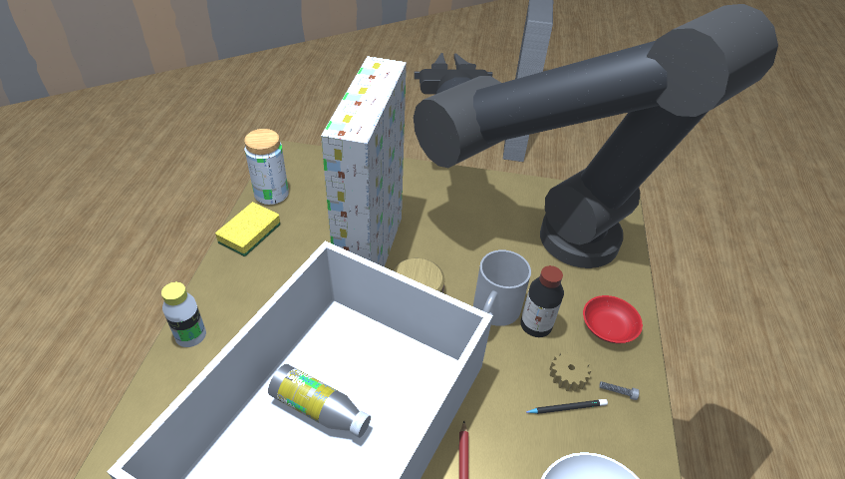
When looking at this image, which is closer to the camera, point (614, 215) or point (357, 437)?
point (357, 437)

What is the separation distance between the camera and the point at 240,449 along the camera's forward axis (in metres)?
0.738

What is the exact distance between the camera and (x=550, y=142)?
111.92 inches

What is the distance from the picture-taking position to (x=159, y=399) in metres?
0.783

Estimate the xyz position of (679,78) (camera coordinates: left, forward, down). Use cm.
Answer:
(-30.2, 69.4, -18.9)

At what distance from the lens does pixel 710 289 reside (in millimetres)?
2225

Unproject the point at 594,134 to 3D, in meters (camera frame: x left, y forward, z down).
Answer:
(-0.847, 2.907, -0.518)

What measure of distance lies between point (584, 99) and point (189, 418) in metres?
0.616

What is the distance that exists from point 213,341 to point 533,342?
46.7 cm

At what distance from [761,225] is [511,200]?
1.887m

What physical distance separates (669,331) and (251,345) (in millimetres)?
1730

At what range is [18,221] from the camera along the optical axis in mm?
2306

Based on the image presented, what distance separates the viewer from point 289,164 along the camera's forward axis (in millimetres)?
1143

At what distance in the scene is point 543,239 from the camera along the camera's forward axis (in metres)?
1.009

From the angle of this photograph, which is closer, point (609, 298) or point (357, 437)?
point (357, 437)

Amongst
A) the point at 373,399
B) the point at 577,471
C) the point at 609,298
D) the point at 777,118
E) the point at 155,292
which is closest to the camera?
the point at 577,471

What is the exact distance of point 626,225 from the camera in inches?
41.98

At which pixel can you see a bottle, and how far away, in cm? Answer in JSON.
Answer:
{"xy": [317, 400], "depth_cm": 74.1}
